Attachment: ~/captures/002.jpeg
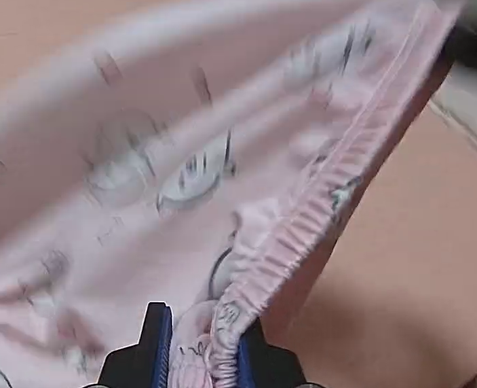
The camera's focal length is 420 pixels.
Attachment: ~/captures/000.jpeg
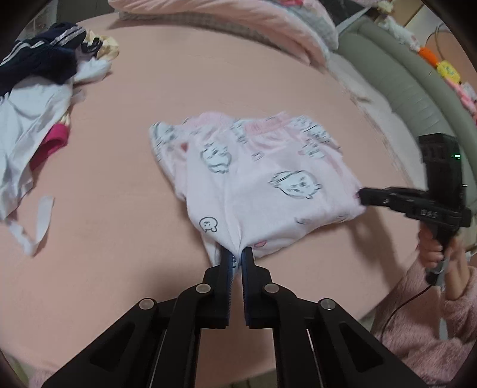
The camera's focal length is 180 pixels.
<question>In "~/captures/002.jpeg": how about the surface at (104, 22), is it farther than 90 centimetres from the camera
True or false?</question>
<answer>False</answer>
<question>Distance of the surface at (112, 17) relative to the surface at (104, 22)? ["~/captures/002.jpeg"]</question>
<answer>It comes to 2.5 centimetres.</answer>
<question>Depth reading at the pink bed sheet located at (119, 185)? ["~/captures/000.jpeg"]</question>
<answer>Depth: 15.0 centimetres.</answer>
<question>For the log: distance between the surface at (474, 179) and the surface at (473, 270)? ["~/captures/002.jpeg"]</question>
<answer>Around 17.2 centimetres.</answer>
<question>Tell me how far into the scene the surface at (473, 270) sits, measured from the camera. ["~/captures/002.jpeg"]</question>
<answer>About 38.7 centimetres.</answer>
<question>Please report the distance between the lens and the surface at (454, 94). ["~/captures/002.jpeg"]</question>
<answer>66.3 centimetres or so.</answer>
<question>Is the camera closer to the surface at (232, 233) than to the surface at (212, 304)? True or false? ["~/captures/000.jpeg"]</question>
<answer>False</answer>
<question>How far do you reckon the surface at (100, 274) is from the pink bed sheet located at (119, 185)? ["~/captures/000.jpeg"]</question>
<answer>Just about 8.6 centimetres.</answer>
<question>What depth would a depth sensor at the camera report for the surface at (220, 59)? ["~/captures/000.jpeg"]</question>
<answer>I'd estimate 30.9 centimetres.</answer>
